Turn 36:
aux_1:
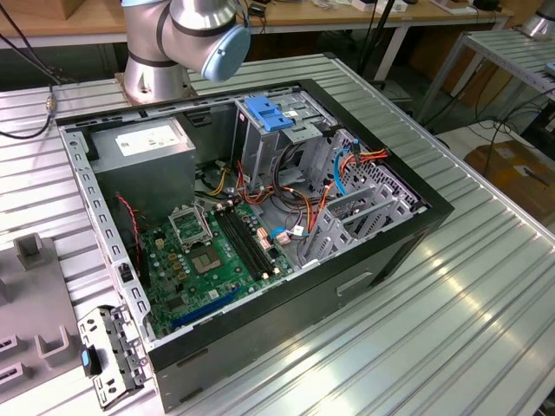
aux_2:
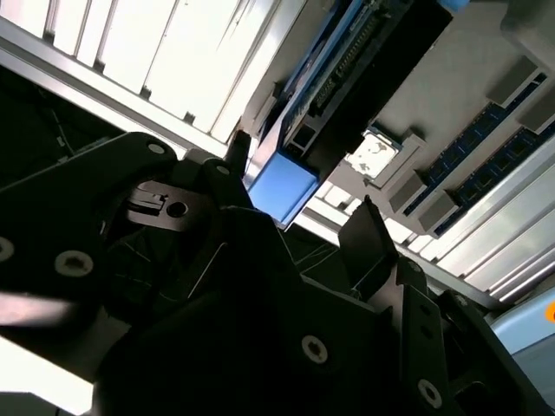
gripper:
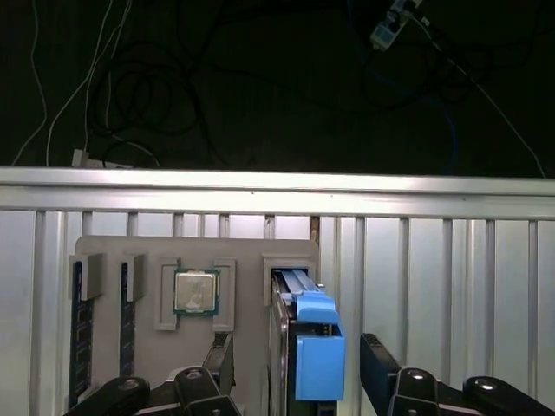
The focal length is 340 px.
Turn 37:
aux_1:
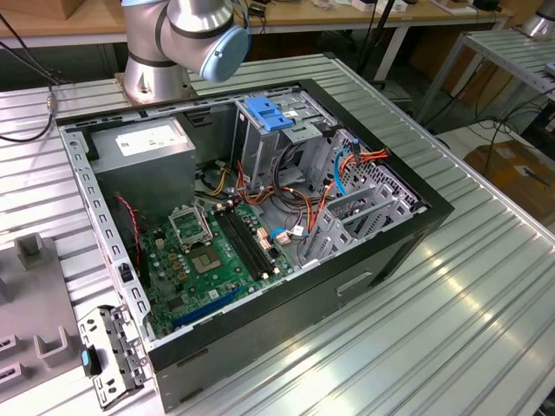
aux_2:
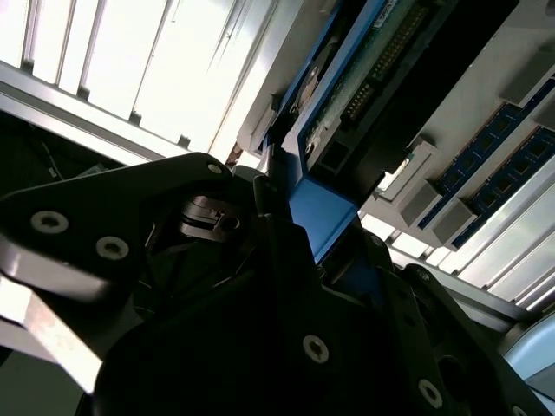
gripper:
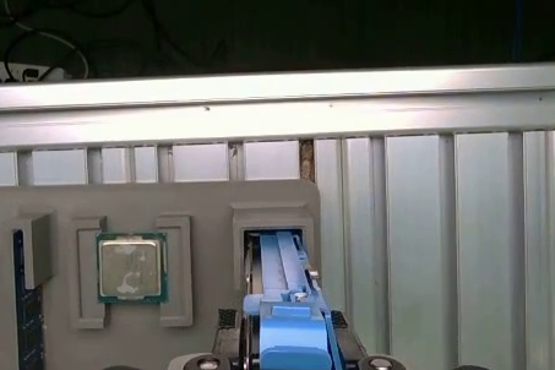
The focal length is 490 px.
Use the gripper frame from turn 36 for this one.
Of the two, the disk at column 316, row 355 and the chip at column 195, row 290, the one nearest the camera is the disk.
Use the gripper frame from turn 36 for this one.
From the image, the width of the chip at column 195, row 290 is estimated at 4cm.
